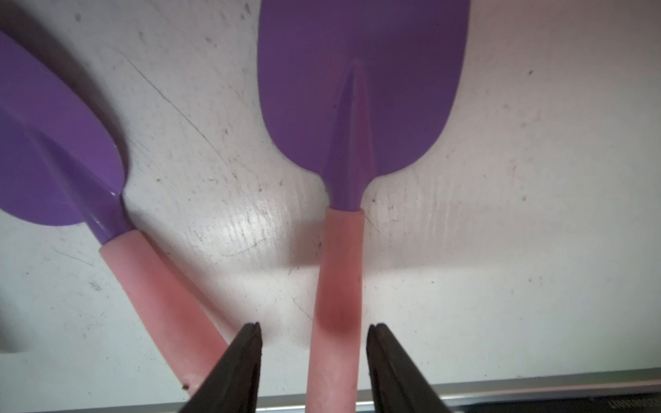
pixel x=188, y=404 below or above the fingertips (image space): below
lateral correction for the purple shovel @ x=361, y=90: right
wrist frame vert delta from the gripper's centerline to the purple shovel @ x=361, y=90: up by 85 millimeters
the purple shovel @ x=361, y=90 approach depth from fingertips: 35 millimeters
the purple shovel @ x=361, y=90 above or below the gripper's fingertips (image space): above
